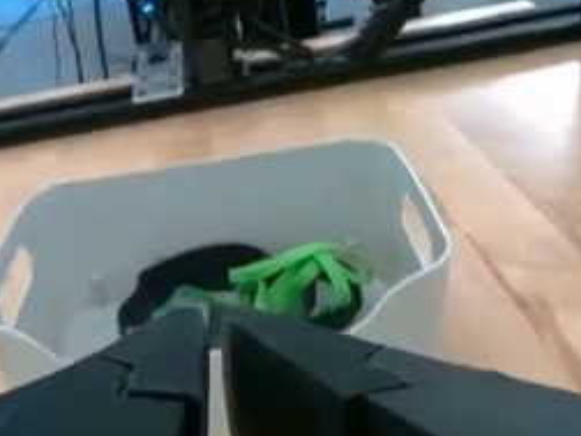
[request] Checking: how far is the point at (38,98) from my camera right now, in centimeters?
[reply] 77.1 cm
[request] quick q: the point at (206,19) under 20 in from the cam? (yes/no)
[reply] no
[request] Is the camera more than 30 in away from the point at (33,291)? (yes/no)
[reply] no
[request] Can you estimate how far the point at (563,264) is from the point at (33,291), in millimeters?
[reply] 276 mm
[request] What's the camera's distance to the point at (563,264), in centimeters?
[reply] 42.5 cm
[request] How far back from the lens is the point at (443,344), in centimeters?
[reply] 37.5 cm
